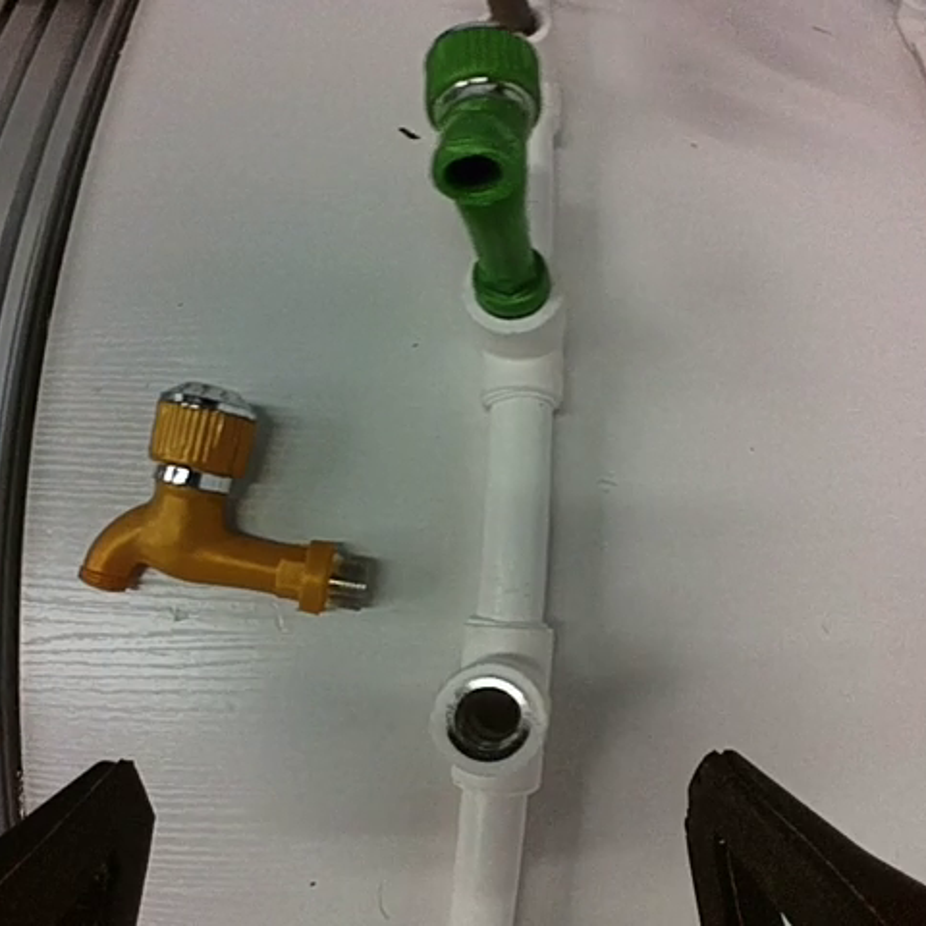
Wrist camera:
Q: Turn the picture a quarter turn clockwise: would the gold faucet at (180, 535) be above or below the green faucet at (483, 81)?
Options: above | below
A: above
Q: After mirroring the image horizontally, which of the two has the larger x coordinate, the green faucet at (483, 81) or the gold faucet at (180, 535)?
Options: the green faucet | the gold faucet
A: the gold faucet
